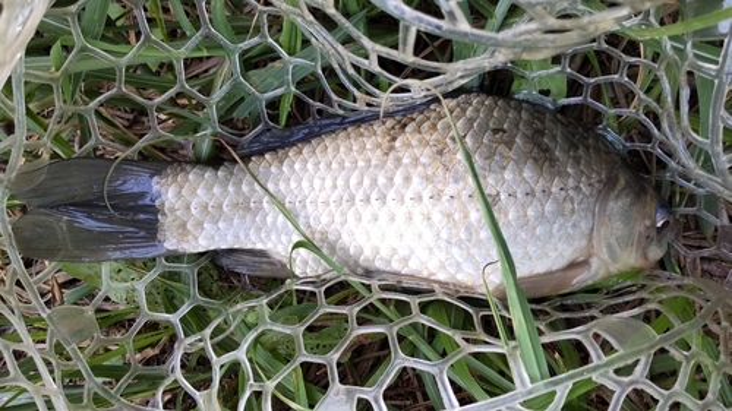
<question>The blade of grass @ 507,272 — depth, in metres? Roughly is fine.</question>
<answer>around 0.41 metres</answer>
